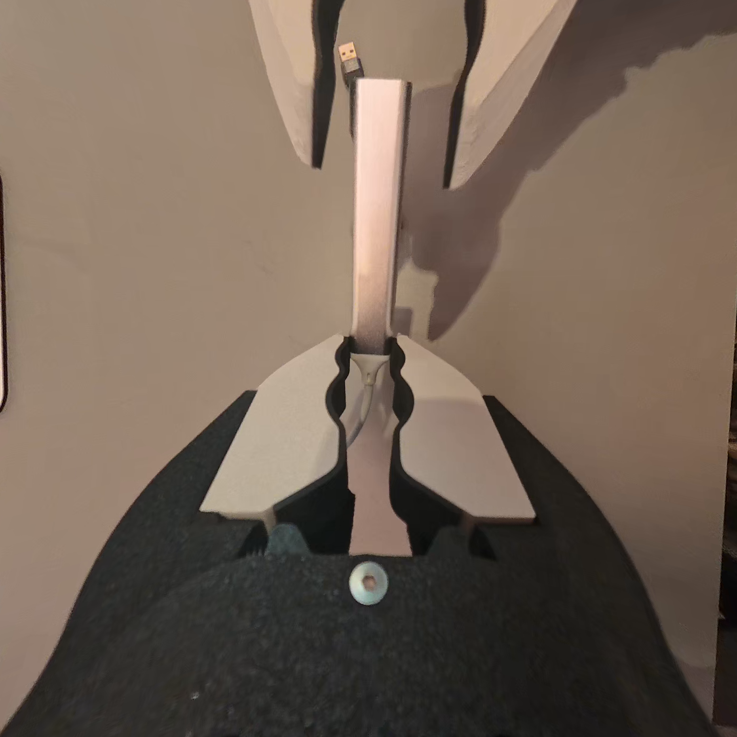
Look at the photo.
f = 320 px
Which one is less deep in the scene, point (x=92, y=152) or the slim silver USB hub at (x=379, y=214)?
slim silver USB hub at (x=379, y=214)

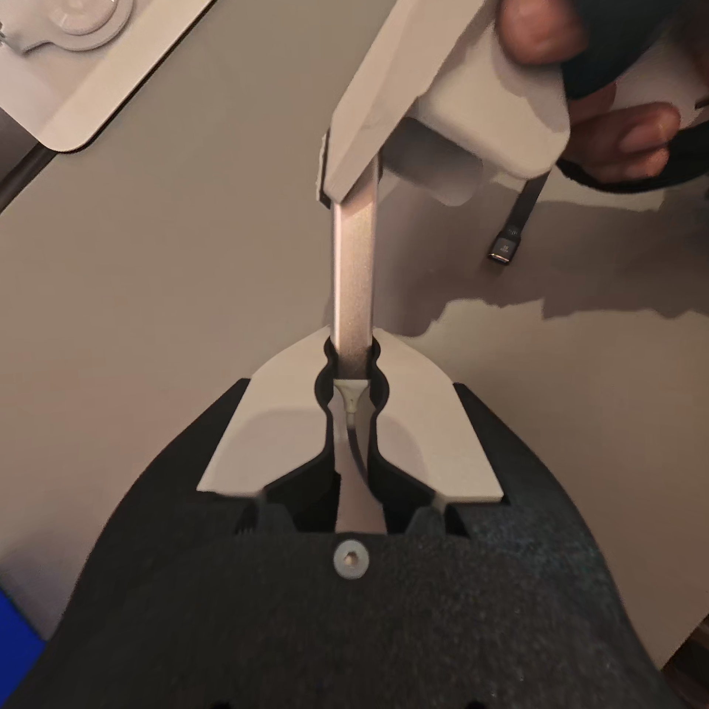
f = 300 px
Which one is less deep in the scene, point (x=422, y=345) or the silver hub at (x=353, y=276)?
silver hub at (x=353, y=276)

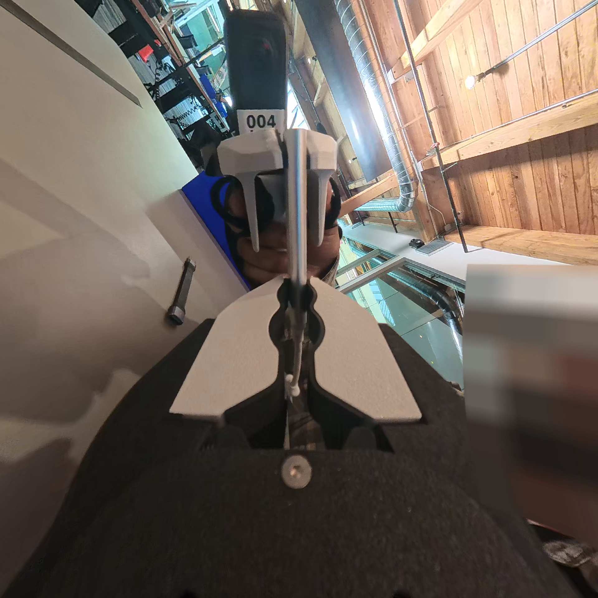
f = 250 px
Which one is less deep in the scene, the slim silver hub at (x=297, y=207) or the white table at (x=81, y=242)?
slim silver hub

